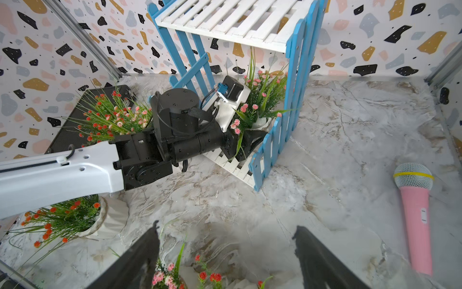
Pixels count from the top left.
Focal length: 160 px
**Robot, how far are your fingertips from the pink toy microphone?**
405 millimeters

